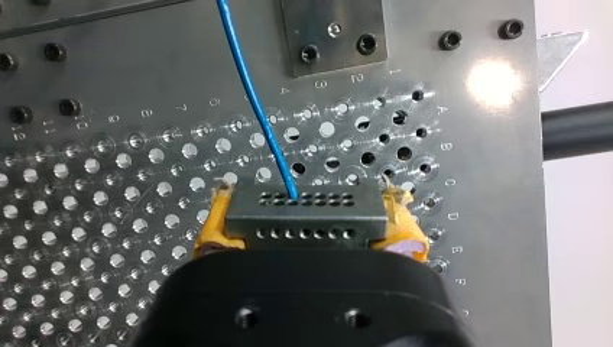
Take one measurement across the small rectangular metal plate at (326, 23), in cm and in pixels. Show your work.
Real span ≈ 5.2 cm
Edges: (288, 38), (384, 25)
Span in pixels = √((384 - 288)² + (38 - 25)²) = 97 px
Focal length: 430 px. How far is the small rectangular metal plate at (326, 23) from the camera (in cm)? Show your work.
Distance = focal length · real span / span in pixels = 430 · 5.2 / 97 = 23.1 cm
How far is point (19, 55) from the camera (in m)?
0.251
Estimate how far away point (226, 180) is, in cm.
25.8
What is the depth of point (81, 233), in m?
0.271
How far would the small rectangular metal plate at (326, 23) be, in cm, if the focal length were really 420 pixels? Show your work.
Distance = focal length · real span / span in pixels = 420 · 5.2 / 97 = 22.5 cm
